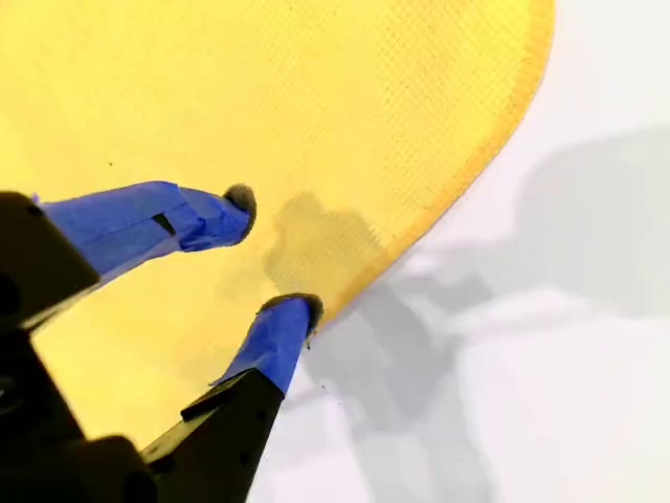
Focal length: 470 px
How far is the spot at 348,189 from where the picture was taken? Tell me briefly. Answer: The estimated depth of the spot at 348,189 from the camera is 17.0 cm.
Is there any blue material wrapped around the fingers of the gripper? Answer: Yes, there is.
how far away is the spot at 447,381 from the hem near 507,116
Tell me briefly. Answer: Taking depth into account, the hem near 507,116 and the spot at 447,381 are 9.5 cm apart.
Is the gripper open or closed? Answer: The gripper is open.
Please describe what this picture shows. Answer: A robotic gripper with blue-wrapped fingers is positioned over the edge of a yellow cloth on a white surface.
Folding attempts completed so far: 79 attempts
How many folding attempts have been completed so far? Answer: 79 attempts
